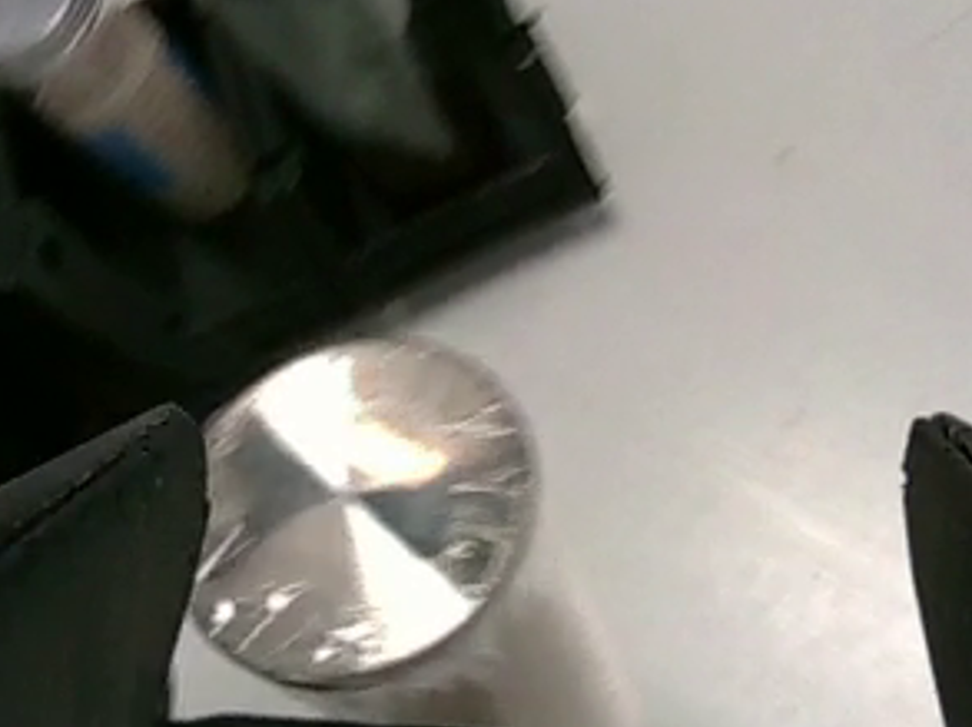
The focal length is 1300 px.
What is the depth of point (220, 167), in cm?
60.0
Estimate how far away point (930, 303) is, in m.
0.521
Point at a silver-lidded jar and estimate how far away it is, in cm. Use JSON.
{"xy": [376, 575], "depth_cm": 22.9}
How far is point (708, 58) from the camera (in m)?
0.593
